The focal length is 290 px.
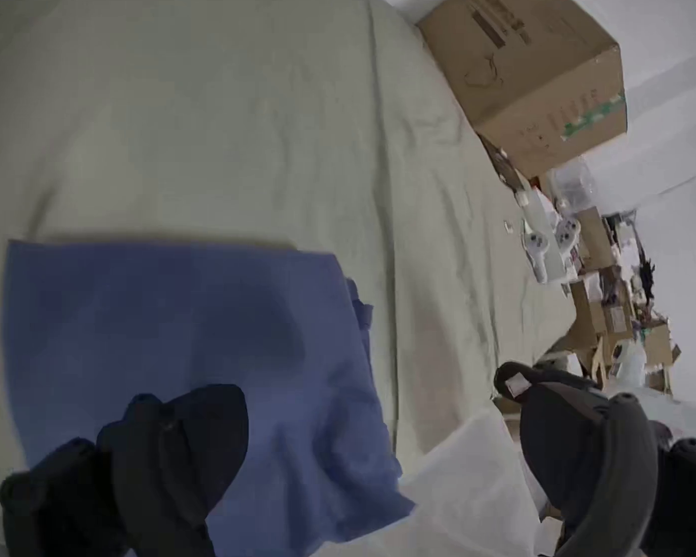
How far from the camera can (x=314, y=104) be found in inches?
11.04

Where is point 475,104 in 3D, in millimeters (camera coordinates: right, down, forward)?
(353, -497, 657)

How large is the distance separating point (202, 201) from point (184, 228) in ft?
0.082

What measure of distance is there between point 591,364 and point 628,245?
1.450 m

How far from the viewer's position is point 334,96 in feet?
1.009

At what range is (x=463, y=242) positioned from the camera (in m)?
0.392

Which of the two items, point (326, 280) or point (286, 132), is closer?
point (326, 280)

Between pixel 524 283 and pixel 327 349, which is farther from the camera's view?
pixel 524 283

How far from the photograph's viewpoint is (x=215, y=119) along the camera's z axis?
20.1 centimetres

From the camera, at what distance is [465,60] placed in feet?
2.171

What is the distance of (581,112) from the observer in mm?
560

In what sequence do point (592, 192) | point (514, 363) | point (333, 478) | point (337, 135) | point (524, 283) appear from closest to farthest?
point (333, 478) → point (514, 363) → point (337, 135) → point (524, 283) → point (592, 192)

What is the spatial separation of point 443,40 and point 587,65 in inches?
20.17

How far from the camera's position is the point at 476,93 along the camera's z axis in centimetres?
64.9

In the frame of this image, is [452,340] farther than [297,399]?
Yes

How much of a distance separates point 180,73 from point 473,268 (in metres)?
0.429

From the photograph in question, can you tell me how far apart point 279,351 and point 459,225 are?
1.094 ft

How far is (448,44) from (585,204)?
0.949 metres

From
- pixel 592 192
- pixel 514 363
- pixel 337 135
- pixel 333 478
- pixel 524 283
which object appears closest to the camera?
pixel 333 478

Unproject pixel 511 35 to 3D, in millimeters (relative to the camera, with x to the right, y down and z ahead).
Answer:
(451, -706, 528)

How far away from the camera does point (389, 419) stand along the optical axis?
22.2 centimetres

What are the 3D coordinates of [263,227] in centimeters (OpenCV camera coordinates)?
(-6.4, -3.7, 20.7)

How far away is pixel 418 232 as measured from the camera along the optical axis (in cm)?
32.6
